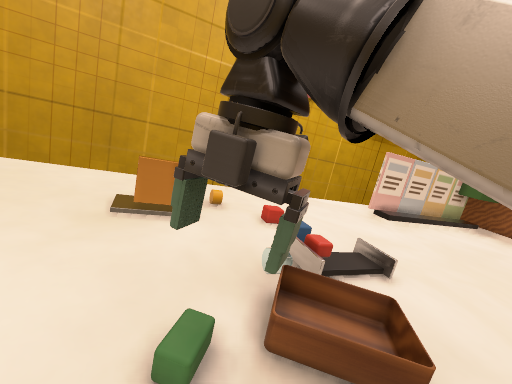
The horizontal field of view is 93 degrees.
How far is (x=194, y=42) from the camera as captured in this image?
2.352m

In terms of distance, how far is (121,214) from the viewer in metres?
0.611

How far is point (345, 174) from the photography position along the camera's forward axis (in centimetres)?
353.3

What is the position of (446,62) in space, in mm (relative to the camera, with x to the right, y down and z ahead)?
(82, -55, 104)

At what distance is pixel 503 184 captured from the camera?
9.4 cm

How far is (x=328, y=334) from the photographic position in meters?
0.285

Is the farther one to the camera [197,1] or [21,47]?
[197,1]

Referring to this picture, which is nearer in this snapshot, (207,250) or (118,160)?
(207,250)

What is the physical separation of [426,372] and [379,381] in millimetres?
51

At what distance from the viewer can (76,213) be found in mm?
562

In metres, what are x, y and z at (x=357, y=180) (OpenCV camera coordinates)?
(1.522, -0.172, 3.654)

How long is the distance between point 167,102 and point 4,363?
8.196ft

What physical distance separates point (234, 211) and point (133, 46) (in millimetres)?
2172

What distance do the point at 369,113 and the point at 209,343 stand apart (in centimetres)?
29.8

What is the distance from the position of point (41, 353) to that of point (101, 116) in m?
2.476

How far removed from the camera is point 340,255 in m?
0.624

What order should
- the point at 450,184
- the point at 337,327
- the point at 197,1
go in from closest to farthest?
the point at 337,327 → the point at 450,184 → the point at 197,1

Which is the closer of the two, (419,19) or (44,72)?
(419,19)

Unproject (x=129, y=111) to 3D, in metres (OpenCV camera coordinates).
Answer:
(-1.198, -0.762, 2.307)

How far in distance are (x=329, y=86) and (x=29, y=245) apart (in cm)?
52.4

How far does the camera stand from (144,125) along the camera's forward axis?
238.7 centimetres

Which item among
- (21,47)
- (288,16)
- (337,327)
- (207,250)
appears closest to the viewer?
(288,16)

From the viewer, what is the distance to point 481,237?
139.4 centimetres
